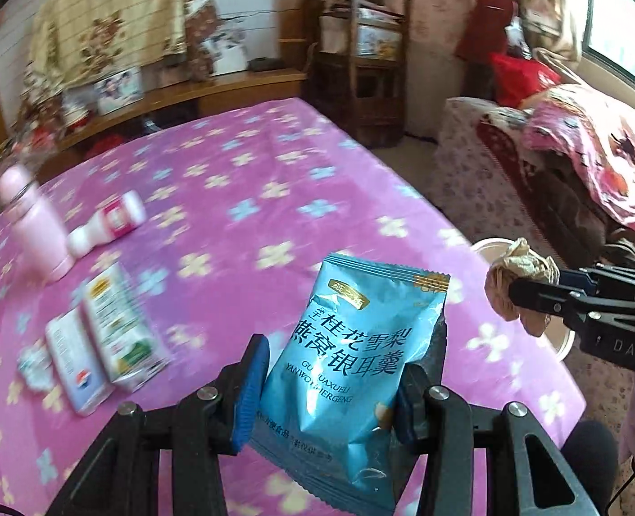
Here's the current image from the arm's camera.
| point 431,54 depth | 115.5cm |
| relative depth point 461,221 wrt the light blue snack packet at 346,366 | 82.3cm |
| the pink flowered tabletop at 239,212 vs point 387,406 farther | The pink flowered tabletop at 239,212 |
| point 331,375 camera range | 9.0cm |
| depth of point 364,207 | 35.0cm |
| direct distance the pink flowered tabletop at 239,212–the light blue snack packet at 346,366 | 28.2cm |
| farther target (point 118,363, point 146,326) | Point 146,326 |
